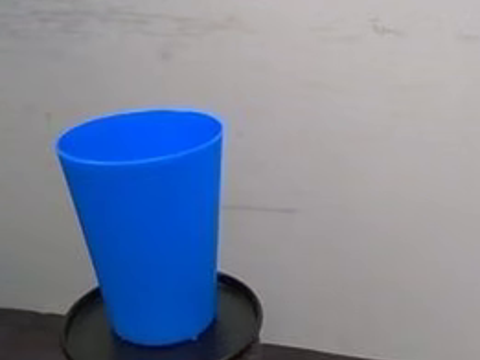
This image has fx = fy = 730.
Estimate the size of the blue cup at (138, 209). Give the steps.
Physical size ≈ 9.4 cm
Edges: (138, 111), (138, 342)
Apparent size = 342 - 111 = 231 px
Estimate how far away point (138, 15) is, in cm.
68.3
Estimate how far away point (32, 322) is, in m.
0.473
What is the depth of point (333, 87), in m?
0.662
